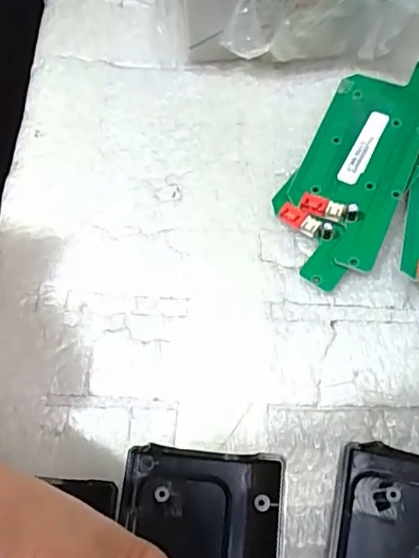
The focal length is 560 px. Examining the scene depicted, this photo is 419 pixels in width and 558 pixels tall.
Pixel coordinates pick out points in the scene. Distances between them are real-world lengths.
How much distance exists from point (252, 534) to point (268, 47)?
0.840ft

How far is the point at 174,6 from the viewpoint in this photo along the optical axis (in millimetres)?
319

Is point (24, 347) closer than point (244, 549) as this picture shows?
No

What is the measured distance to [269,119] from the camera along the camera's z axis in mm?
322

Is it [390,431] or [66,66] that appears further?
[66,66]

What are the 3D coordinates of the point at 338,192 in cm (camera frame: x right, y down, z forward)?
(6.7, -4.5, 29.1)

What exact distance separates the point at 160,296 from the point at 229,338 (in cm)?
4.1

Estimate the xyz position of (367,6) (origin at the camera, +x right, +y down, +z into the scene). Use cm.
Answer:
(8.5, -14.6, 30.6)

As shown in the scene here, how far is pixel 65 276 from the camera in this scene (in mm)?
283

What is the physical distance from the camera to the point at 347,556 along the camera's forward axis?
0.23m

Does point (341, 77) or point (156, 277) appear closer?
point (156, 277)

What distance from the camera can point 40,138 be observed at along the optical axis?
323mm

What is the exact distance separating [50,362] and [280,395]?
0.360ft

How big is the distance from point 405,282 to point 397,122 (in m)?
0.09

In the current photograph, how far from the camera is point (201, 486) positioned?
0.782ft

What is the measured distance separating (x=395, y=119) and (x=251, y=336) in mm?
147

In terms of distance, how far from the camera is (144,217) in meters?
0.30

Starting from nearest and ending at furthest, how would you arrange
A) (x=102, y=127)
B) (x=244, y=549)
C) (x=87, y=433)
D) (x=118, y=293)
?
1. (x=244, y=549)
2. (x=87, y=433)
3. (x=118, y=293)
4. (x=102, y=127)

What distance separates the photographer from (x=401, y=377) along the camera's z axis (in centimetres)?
25.7

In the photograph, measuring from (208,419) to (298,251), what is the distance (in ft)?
0.32

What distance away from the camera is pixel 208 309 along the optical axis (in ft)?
0.91

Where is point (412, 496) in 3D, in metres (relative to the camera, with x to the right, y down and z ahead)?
(0.087, 0.093, 0.230)

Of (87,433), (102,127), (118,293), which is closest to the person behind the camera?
(87,433)
